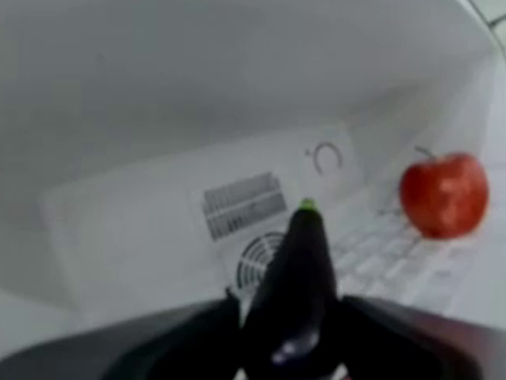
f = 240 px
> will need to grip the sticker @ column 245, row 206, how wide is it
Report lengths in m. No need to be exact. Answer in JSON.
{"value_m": 0.05}
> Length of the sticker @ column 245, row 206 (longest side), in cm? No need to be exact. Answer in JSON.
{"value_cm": 8}
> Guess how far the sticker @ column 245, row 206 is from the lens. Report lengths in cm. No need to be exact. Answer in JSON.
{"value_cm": 24}
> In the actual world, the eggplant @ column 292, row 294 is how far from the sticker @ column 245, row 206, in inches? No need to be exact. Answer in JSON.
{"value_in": 6}
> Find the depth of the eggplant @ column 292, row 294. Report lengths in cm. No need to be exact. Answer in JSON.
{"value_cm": 9}
